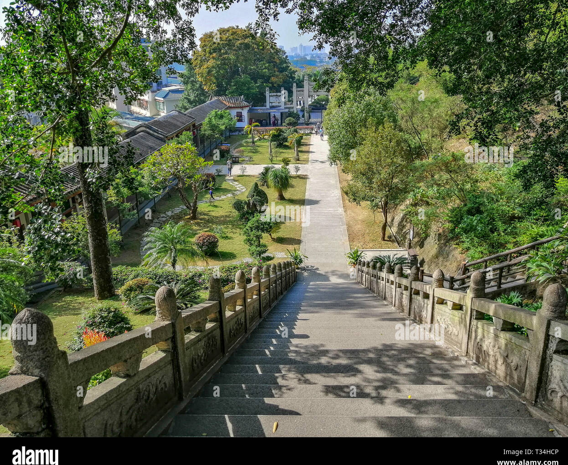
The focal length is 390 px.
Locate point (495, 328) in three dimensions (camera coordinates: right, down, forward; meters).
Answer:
(2.58, 1.17, 4.72)

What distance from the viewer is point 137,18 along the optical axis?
1025 centimetres

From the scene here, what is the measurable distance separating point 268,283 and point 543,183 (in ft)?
20.1

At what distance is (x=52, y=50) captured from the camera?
6.66 metres

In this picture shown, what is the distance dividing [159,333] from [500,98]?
23.3 feet

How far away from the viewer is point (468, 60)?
846 centimetres

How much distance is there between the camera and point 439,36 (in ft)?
25.7

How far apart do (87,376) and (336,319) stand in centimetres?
638

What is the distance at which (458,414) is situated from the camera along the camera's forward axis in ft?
12.2

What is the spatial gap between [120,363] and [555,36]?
1161 centimetres

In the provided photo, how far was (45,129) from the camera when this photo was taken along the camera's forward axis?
7020mm

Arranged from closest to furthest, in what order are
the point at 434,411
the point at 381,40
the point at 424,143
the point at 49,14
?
the point at 434,411, the point at 49,14, the point at 381,40, the point at 424,143

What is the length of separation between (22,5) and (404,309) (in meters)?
8.88

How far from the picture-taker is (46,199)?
23.1 feet

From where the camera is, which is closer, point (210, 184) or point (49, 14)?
point (49, 14)

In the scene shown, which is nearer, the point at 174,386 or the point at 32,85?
the point at 174,386

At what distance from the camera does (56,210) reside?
7.01 m

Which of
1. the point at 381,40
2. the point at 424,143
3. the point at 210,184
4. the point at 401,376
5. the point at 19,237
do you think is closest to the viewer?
the point at 401,376

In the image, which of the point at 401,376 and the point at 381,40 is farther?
the point at 381,40

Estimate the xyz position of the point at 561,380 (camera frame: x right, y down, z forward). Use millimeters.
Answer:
(2601, 1385, 3627)

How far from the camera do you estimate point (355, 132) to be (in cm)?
2546

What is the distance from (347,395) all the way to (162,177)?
71.0 feet

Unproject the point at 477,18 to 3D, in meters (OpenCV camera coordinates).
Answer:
(3.54, -3.91, 7.15)
